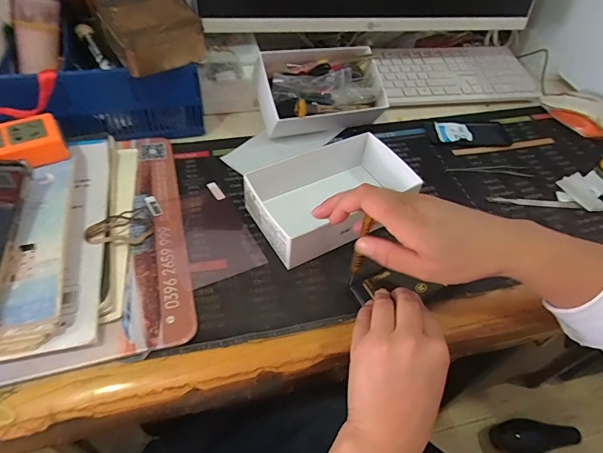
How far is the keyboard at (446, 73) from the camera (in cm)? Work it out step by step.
Edges: (381, 81), (531, 74)
Physical size ≈ 25.4 cm
Size in the image = √((531 - 381)² + (81 - 74)²) = 150 px
Focal length ≈ 400 px
Distance = focal length × physical size / size in the image = 400 × 25.4 / 150 = 67.7 cm
